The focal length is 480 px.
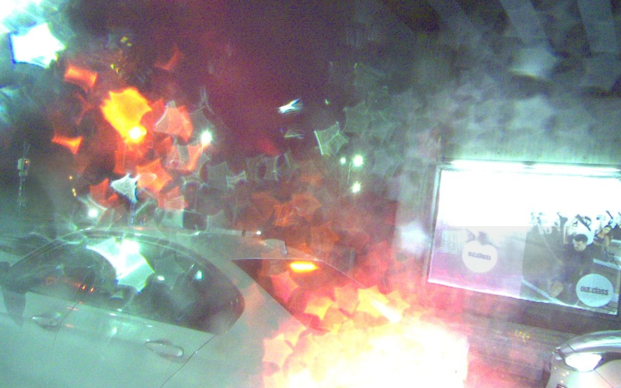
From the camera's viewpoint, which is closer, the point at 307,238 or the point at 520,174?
the point at 520,174

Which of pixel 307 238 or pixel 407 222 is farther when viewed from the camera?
pixel 307 238

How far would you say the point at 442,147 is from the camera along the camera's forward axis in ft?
36.5

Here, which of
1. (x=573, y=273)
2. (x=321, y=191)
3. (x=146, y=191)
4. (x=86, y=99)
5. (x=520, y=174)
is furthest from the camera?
(x=86, y=99)

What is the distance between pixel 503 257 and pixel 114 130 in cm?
5865

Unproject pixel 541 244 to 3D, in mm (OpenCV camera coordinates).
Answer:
(4687, 1012, 9897)

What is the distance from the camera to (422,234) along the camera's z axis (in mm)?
11126

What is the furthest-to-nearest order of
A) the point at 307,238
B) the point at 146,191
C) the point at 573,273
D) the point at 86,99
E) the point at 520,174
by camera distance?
the point at 86,99, the point at 307,238, the point at 146,191, the point at 520,174, the point at 573,273

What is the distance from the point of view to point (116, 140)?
189 ft

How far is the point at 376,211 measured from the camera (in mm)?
16487

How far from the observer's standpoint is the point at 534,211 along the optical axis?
10044 mm

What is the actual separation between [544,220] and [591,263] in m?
1.14

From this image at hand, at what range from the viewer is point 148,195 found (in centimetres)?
1245

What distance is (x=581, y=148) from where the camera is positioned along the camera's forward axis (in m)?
9.92

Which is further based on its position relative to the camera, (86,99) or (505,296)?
(86,99)

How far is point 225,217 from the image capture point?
71902 mm

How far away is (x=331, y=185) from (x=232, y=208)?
37.6 meters

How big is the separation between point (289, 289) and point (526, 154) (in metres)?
8.84

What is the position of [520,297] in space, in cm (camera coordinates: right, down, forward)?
(431, 206, 993)

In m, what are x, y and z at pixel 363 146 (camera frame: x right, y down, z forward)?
(4.00, -3.48, 37.27)

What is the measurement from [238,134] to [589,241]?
869 inches

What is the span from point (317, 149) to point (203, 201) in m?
38.5

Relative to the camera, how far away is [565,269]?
965 centimetres
